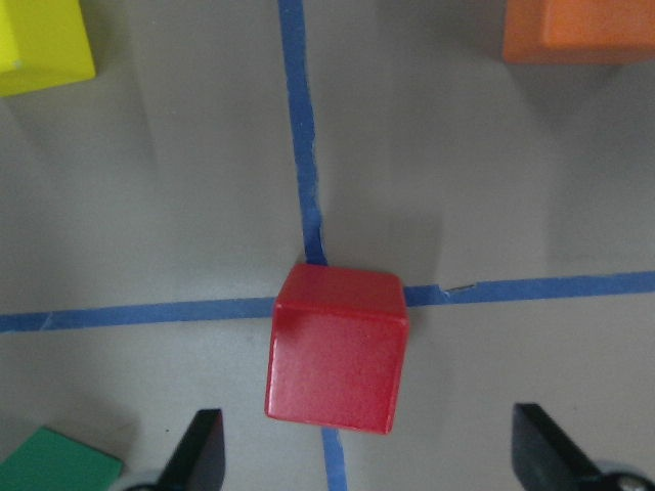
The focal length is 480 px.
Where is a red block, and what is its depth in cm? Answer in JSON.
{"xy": [340, 319], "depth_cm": 17.3}
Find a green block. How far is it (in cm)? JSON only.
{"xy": [51, 462], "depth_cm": 23.9}
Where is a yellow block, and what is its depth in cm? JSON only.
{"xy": [44, 43], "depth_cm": 17.1}
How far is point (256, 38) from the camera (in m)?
0.195
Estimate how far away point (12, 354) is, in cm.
24.8
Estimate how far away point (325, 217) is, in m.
0.211
